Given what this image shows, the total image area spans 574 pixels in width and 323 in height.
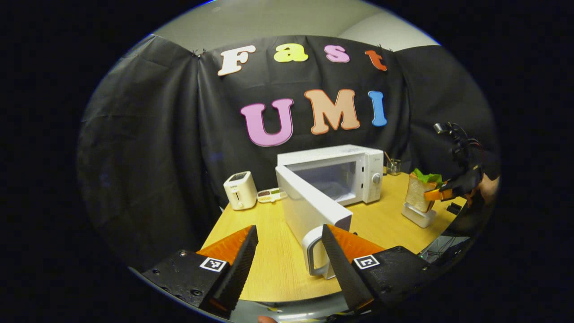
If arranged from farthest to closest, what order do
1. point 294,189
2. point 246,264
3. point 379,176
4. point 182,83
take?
point 182,83, point 379,176, point 294,189, point 246,264

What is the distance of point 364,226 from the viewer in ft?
1.328

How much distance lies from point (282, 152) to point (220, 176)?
43.2cm

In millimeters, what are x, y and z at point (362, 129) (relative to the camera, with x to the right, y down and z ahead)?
(511, -267, 846)

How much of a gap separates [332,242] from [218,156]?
2.891ft

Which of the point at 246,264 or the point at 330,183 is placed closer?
the point at 246,264

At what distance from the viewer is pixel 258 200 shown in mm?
735

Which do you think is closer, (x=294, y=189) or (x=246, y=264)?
(x=246, y=264)

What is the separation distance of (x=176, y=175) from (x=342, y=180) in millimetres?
803

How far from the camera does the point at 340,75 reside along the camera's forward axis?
0.741 metres

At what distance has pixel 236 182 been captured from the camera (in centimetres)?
63.8

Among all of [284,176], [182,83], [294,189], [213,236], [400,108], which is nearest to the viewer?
[294,189]

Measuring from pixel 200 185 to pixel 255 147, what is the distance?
0.429 metres

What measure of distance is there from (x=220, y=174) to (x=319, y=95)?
84.3 cm

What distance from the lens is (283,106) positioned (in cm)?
79.3

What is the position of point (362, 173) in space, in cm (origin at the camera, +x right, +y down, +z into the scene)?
(30.5, 3.9, 51.9)

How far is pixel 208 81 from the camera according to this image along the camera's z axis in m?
0.705

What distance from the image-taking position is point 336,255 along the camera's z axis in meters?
0.087

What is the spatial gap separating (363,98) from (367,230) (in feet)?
3.004

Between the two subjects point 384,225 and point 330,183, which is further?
point 330,183

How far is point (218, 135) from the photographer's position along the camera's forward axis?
81.1cm

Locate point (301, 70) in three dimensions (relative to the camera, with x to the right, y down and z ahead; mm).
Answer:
(94, -701, 748)

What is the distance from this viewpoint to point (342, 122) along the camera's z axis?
32.43 inches
